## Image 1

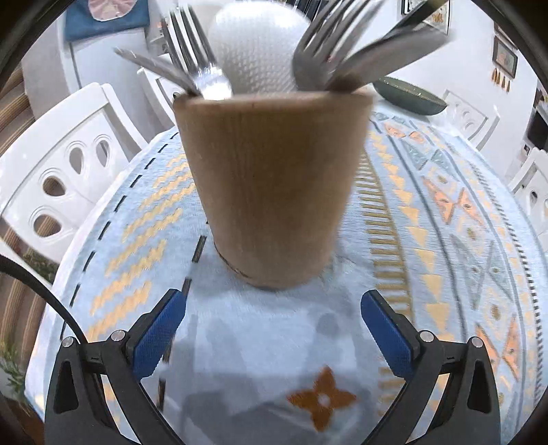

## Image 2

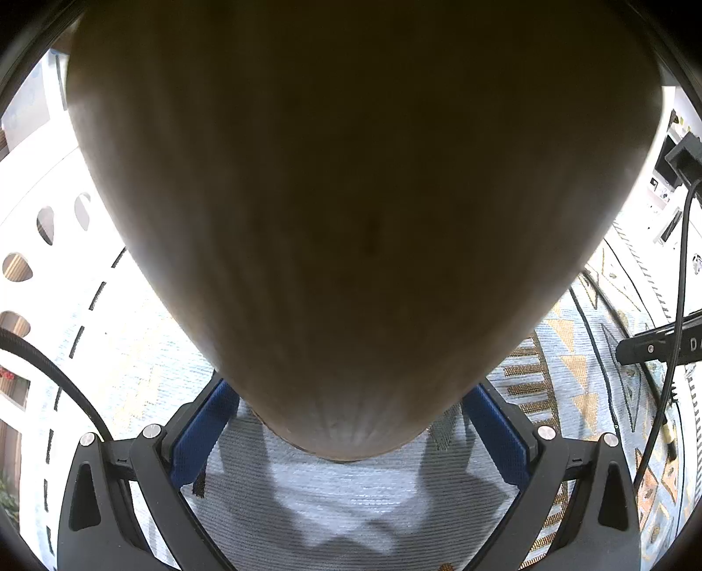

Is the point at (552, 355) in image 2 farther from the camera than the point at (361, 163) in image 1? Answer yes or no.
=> no
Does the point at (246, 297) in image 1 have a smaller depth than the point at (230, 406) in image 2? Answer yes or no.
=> no
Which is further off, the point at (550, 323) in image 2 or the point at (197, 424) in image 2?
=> point at (550, 323) in image 2
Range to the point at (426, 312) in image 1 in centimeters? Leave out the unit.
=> 11.8
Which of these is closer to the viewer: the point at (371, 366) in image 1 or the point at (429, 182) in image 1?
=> point at (371, 366) in image 1
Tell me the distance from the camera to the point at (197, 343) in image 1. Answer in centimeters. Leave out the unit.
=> 11.5
